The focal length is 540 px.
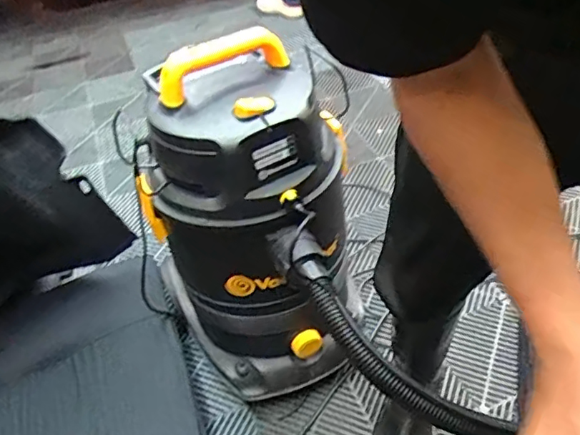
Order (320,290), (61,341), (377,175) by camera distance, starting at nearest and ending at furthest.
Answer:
(320,290)
(61,341)
(377,175)

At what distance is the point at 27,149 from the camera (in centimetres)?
91.1

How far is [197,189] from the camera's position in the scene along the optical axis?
2.534ft

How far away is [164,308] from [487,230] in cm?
86.0

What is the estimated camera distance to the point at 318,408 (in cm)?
102.2

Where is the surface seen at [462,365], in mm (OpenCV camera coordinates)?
(341, 293, 1055)

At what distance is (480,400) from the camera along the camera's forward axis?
1003 mm

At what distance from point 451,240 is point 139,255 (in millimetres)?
697

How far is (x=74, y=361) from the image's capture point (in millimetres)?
1005

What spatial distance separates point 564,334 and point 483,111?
0.156 meters

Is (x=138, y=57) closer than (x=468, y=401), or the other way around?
(x=468, y=401)

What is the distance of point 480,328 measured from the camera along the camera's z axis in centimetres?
110.7

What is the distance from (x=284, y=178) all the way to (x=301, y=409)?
49.4 cm

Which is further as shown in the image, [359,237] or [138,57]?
[138,57]

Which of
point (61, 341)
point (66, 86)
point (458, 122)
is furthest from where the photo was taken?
point (66, 86)

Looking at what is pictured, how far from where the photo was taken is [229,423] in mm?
1015

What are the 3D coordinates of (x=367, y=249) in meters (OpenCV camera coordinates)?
(0.186, 0.077, 1.293)

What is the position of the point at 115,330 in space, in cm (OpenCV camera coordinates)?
(-33.5, 21.8, 104.6)

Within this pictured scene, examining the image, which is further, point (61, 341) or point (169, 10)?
point (169, 10)

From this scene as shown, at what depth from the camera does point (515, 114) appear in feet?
1.246

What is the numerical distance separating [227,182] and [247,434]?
523 mm

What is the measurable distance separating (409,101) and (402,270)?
0.329 metres

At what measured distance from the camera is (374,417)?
1.002 metres
